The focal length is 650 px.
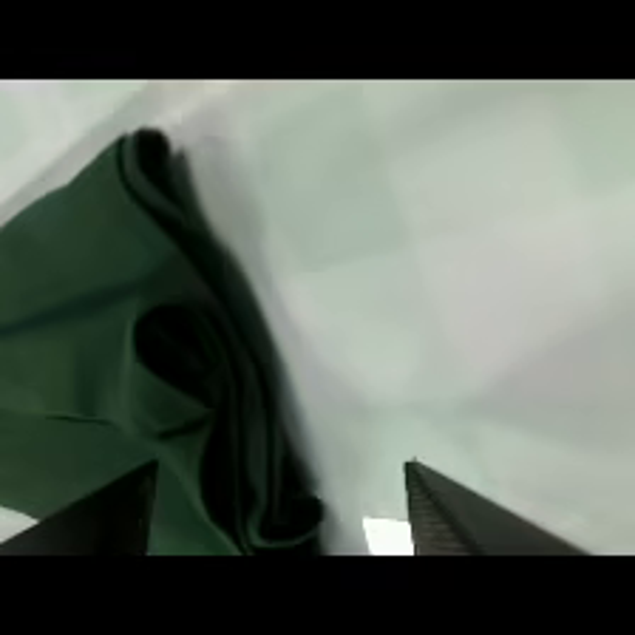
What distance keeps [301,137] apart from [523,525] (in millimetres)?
108

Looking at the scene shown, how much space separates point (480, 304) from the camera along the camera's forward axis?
0.152m

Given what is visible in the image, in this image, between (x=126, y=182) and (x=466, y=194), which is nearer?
(x=466, y=194)

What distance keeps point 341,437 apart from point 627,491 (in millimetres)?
84

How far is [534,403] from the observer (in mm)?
153

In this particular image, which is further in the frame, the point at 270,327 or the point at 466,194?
the point at 270,327

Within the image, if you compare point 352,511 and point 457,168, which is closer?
point 457,168

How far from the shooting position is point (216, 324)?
0.216 metres

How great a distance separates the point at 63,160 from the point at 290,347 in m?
0.121

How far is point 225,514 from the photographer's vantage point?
22.1 centimetres

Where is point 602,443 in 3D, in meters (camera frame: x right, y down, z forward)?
(0.073, 0.020, 0.146)

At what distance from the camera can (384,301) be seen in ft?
0.561

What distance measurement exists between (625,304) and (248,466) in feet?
0.432

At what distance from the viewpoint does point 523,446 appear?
0.161 meters

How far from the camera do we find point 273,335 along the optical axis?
0.209m

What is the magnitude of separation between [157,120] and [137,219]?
0.031 metres

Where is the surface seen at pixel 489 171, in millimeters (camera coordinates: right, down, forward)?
(45, -38, 136)

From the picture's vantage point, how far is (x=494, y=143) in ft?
0.436

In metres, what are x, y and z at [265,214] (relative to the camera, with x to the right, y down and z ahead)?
(-0.003, -0.040, 0.188)

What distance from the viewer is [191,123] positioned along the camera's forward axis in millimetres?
193
